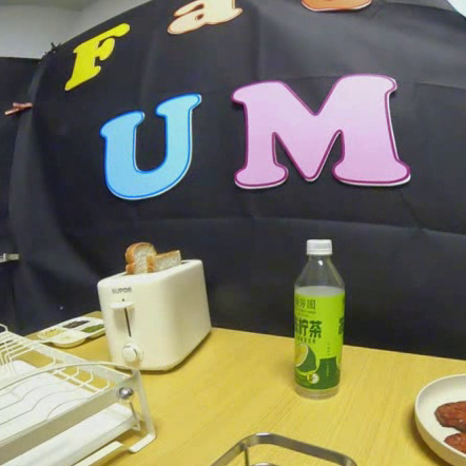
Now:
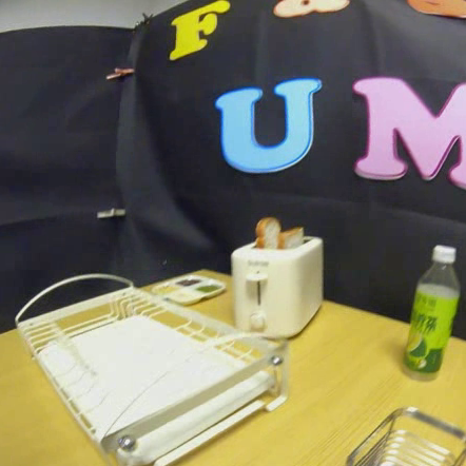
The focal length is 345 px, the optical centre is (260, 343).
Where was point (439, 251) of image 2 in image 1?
[311, 245]
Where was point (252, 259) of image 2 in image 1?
[116, 286]
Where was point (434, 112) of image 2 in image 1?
[314, 110]
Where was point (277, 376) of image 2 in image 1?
[137, 411]
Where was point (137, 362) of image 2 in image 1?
[9, 406]
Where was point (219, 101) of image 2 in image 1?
[104, 129]
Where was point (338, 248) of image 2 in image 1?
[225, 269]
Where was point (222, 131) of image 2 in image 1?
[106, 159]
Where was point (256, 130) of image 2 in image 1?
[138, 154]
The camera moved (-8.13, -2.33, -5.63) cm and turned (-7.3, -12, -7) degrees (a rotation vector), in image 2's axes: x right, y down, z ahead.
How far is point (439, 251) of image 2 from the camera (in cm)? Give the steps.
In image 1: (311, 245)
Lens distortion: too large to triangulate
Depth by eye ≈ 39.0 cm
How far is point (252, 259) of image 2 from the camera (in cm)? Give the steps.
In image 1: (116, 286)
Lens distortion: too large to triangulate
Depth by eye ≈ 53.3 cm
